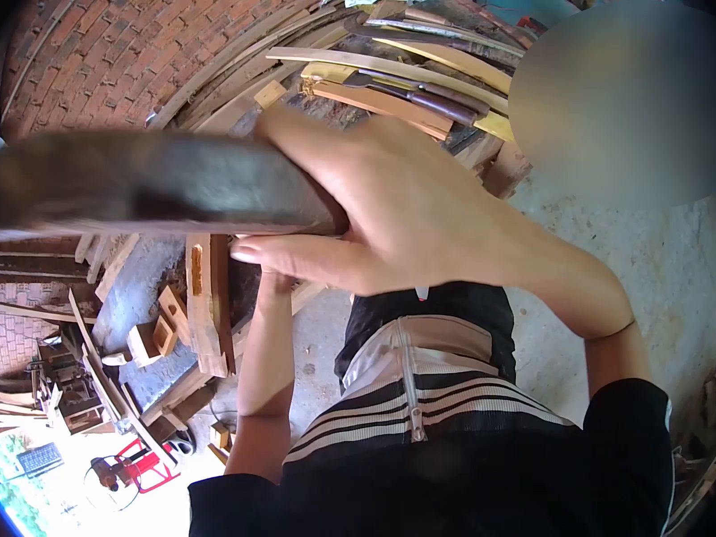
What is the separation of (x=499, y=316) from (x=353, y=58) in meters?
0.62

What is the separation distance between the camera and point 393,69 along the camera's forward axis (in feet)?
1.48

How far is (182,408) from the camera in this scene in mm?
1007

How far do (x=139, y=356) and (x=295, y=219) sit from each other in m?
0.73

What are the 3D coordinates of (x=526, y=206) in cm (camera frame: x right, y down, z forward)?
(75.3, -27.6, 104.2)

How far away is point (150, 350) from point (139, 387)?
0.25 meters

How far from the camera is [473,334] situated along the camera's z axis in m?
0.38

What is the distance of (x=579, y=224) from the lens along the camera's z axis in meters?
0.98

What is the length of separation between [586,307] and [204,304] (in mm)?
595

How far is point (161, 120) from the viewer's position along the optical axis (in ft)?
3.07

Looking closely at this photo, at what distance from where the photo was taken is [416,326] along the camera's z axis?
40.0 cm

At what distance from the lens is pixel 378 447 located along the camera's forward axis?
0.607 ft

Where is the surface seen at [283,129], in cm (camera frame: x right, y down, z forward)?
(-2.9, -5.5, 9.7)

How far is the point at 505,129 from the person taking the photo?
435 mm

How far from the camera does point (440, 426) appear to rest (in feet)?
0.59

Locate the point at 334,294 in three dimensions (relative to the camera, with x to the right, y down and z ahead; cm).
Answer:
(-10.3, 11.3, 117.9)
